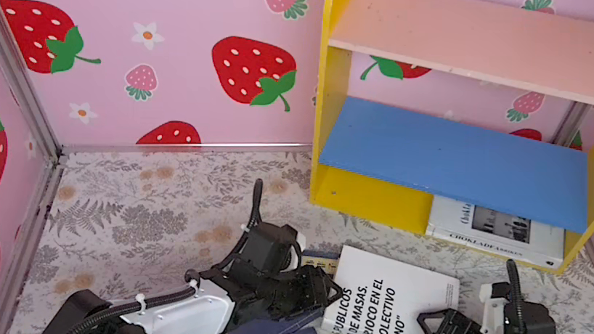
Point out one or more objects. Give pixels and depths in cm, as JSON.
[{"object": "yellow pink blue bookshelf", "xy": [383, 159], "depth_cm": 103.8}]
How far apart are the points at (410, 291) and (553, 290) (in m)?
0.291
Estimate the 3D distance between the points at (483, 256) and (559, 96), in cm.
39.6
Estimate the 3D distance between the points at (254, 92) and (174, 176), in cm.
25.9
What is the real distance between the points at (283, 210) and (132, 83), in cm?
42.9
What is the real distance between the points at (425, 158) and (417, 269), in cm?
22.3
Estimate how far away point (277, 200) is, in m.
1.149
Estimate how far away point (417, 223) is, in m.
1.095
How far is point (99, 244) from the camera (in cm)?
107.7
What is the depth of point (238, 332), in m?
0.941
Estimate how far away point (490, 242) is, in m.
1.029
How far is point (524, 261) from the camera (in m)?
1.025
